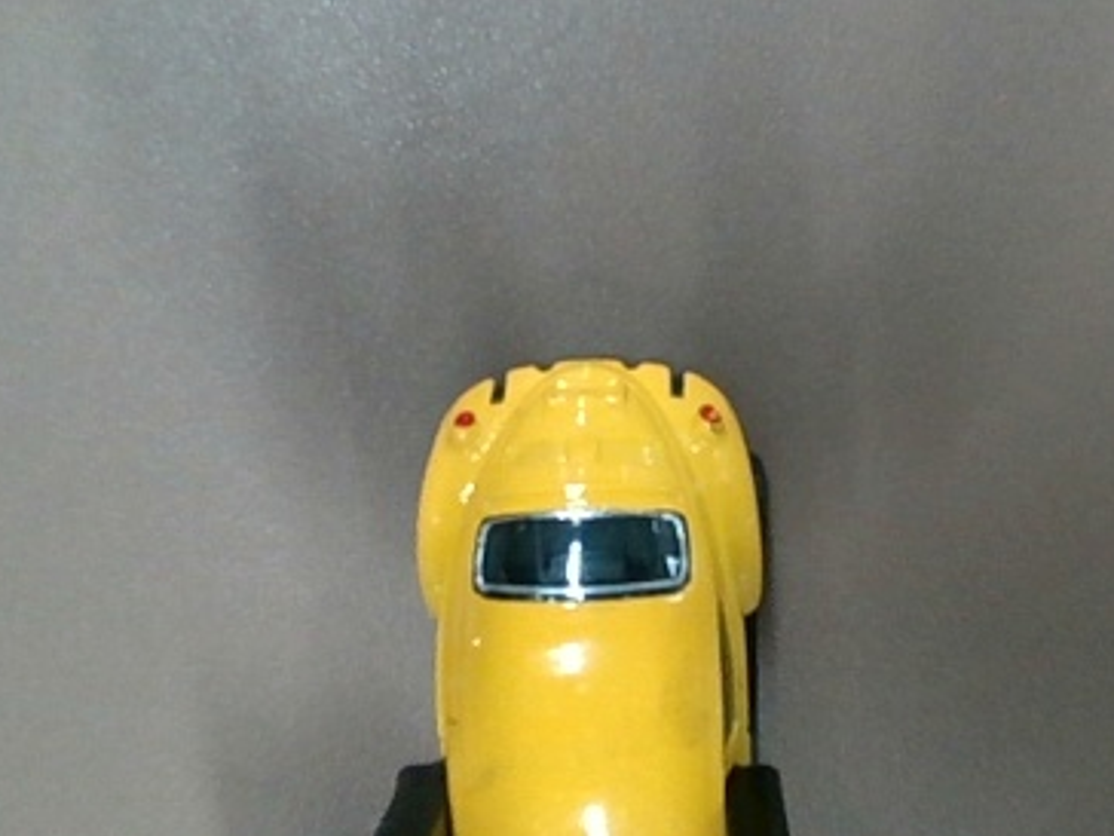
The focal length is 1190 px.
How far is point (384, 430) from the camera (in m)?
0.171
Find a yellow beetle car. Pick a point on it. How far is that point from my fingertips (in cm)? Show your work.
Where the fingertips would meet: at (593, 822), depth ≈ 16.4 cm
Yellow beetle car: at (592, 555), depth ≈ 14.1 cm
Forward = object depth - fingertip depth = 14.1 - 16.4 = -2.3 cm
Right of the fingertips ≈ 0.1 cm
Down from the fingertips ≈ -4.0 cm
Distance = √(forward² + right² + down²) = √((-2.3)² + 0.1² + (-4.0)²) = 4.6 cm
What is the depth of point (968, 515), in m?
0.180
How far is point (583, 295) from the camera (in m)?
0.170
